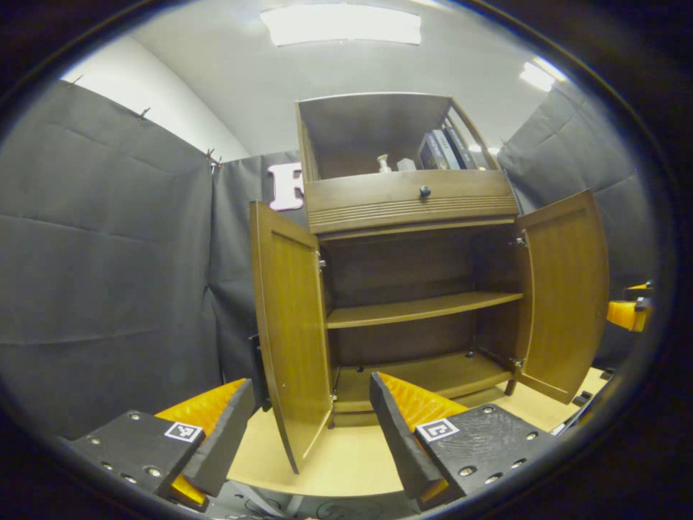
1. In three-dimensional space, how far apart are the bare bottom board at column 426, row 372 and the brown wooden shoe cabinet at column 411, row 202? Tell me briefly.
About 63.0 cm.
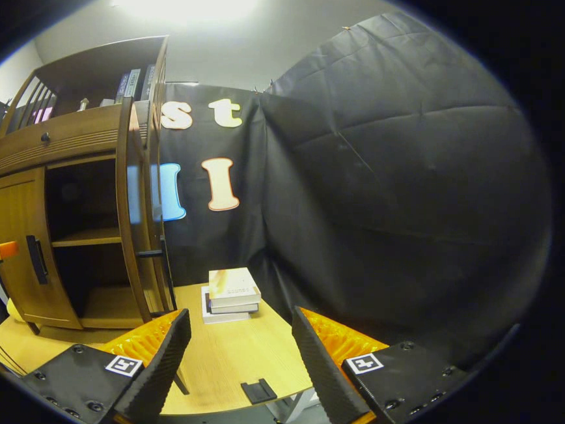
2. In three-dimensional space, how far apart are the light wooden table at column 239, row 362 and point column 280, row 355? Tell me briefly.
About 11.1 cm.
